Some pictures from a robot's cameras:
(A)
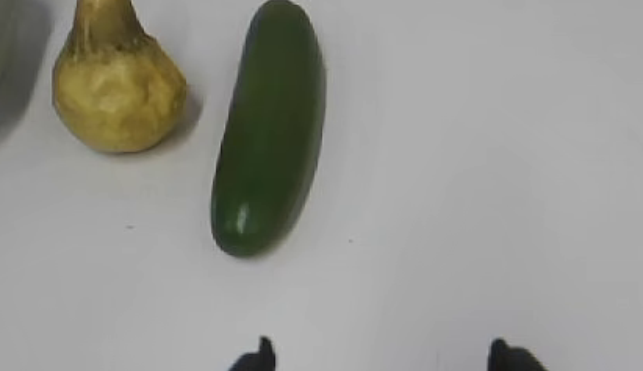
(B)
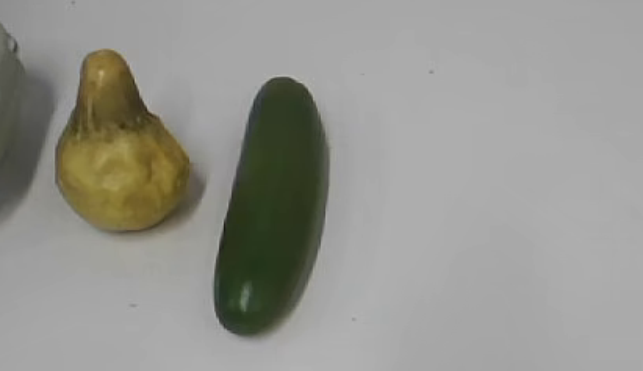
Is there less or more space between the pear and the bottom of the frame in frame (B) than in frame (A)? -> less
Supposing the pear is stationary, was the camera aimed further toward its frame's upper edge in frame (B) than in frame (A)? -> yes
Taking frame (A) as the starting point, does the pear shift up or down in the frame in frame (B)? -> down
